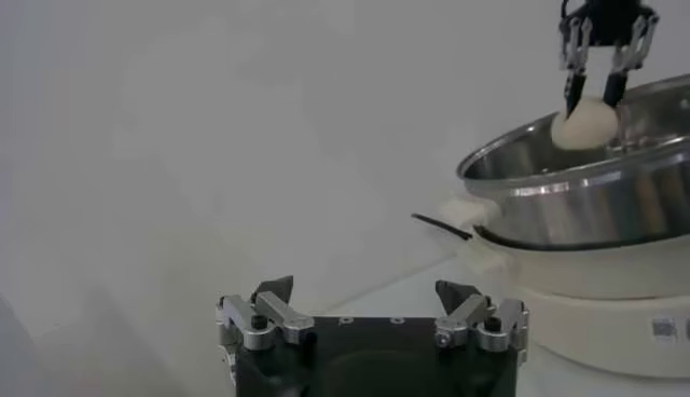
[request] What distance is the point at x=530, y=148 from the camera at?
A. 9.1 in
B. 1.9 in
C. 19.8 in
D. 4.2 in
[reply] C. 19.8 in
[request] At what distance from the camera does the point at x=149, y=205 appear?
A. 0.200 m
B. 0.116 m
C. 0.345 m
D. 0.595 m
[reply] D. 0.595 m
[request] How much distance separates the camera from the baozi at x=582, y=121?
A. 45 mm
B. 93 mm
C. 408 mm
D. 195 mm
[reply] C. 408 mm
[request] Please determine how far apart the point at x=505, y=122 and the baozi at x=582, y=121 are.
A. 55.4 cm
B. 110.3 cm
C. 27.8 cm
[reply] C. 27.8 cm
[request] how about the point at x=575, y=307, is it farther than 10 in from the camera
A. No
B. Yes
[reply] B. Yes
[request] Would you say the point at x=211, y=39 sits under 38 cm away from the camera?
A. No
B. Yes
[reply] A. No
